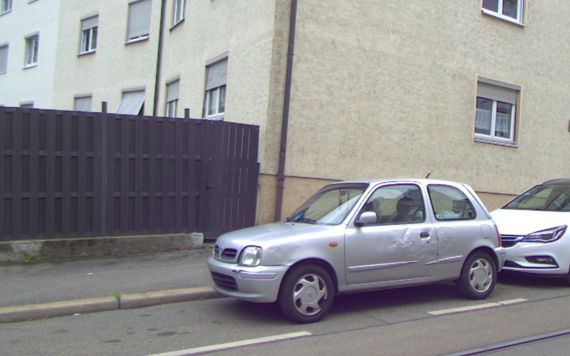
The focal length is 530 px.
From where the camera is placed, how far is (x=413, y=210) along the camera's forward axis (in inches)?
238

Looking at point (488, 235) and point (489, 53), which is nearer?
point (488, 235)

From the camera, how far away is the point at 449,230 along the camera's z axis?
19.8ft

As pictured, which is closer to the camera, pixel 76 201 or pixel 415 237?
pixel 415 237

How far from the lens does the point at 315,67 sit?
9621 mm

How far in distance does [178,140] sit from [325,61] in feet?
10.2

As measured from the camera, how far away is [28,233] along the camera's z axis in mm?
7690

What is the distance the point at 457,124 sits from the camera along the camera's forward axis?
11.3 m

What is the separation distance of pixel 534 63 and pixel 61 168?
1071 cm

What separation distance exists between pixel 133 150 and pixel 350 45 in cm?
445

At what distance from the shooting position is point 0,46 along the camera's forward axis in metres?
25.7

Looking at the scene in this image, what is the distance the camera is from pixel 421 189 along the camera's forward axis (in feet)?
20.1

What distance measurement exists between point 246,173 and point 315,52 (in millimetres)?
2505

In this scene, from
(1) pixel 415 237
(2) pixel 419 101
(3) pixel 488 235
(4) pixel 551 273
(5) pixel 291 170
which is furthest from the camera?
(2) pixel 419 101

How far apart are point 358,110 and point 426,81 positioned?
1873mm

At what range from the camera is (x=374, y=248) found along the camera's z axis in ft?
18.2

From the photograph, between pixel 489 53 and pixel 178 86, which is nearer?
pixel 489 53

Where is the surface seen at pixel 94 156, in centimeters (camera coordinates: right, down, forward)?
(-283, -31, 802)

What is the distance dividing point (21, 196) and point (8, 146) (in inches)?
26.9

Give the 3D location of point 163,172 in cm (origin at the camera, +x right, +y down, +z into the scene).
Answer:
(-192, -9, 851)

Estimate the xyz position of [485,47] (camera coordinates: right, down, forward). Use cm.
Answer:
(455, -283, 1168)

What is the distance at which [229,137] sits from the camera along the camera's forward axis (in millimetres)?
9015

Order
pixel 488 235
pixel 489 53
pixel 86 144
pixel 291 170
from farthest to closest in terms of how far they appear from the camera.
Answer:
pixel 489 53, pixel 291 170, pixel 86 144, pixel 488 235
